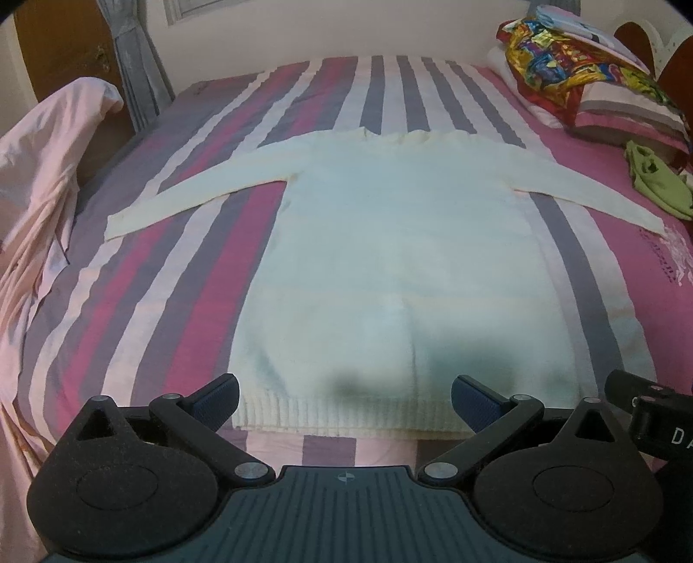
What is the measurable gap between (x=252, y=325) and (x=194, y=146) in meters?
0.592

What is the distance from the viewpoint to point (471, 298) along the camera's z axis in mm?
337

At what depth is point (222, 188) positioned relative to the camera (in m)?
0.520

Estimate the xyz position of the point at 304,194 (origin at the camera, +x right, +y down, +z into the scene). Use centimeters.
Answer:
(-6.5, -15.6, 47.0)

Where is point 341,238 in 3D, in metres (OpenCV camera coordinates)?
(-0.007, -0.074, 0.406)

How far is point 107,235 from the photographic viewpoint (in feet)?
1.612

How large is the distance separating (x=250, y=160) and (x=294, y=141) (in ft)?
0.309

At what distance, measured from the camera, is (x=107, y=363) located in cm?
31.7

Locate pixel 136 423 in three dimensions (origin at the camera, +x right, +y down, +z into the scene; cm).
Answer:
(-6.5, 3.9, 7.9)

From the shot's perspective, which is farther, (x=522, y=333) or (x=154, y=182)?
(x=154, y=182)

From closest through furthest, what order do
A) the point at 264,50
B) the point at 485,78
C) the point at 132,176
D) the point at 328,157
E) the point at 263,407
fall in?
the point at 263,407 < the point at 328,157 < the point at 132,176 < the point at 485,78 < the point at 264,50

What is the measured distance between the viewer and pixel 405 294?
346 millimetres

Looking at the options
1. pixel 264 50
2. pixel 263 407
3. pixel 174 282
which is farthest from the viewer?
pixel 264 50

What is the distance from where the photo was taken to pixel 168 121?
0.840 meters

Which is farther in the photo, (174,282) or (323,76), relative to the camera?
(323,76)

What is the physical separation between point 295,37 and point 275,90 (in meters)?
0.451

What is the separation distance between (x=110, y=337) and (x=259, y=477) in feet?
1.352

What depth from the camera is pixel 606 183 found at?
0.482 metres

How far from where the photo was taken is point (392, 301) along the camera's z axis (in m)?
0.343

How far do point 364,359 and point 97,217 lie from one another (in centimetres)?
65.4

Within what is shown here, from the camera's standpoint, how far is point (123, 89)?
102.4 cm

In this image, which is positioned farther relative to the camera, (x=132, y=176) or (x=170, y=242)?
(x=132, y=176)

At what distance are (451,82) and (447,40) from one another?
0.409 metres
